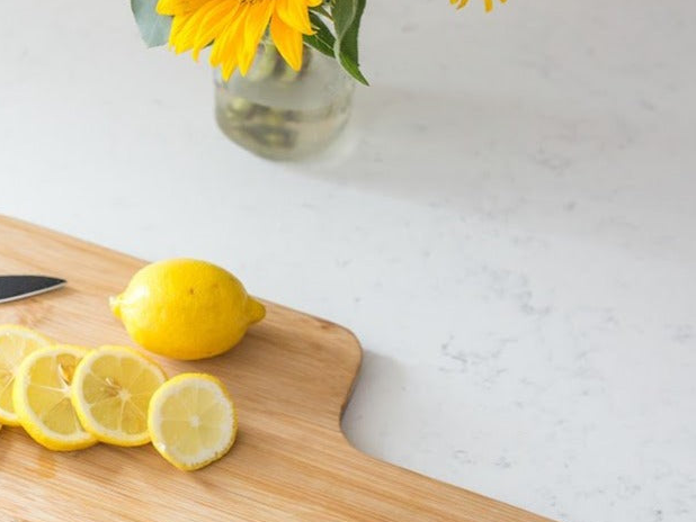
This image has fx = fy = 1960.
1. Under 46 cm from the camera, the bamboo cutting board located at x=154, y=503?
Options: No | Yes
No
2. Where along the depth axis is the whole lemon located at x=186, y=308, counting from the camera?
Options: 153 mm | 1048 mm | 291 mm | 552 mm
1048 mm
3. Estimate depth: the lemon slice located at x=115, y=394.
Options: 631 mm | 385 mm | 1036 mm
1036 mm
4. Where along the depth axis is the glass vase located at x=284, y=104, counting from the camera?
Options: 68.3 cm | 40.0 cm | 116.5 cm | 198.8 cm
116.5 cm
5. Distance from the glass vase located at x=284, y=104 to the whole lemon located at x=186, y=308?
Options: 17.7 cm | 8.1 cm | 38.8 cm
17.7 cm
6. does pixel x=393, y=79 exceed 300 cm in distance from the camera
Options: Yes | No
No
